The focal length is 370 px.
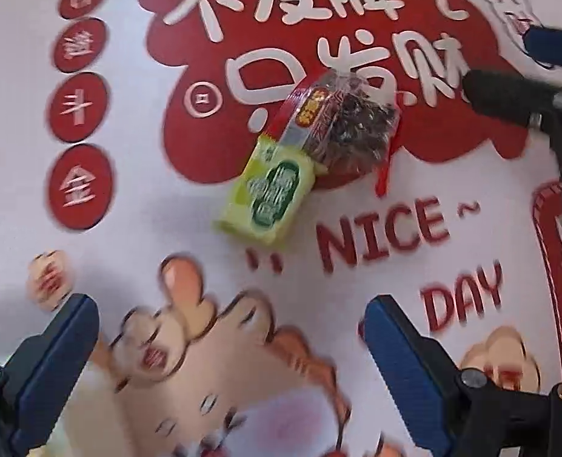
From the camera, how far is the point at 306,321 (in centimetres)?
22.2

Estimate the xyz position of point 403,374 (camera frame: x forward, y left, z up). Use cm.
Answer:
(9.4, -3.5, -4.0)

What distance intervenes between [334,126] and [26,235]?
0.746 ft

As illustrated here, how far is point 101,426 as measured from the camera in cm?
16.0

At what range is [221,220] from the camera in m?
0.22

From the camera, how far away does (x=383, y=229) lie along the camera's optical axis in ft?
0.78

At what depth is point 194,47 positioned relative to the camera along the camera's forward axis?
262 mm

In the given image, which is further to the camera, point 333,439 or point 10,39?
point 10,39

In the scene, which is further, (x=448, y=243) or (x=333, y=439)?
(x=448, y=243)

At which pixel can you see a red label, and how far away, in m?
(344, 125), 0.234 m

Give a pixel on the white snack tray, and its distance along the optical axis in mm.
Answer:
[110, 456], 155 mm

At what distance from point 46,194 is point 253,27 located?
20.8 centimetres

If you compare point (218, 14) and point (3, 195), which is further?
point (218, 14)

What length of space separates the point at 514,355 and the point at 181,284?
24.2 cm

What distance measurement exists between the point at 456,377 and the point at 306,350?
0.479 ft

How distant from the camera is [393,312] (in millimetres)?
108

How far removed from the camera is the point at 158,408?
20.3 centimetres

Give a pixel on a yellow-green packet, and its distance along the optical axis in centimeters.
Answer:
(268,196), 21.9 centimeters

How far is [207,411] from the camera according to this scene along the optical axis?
20.5 cm

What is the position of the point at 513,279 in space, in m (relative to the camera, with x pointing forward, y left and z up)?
(0.237, -0.174, -0.040)
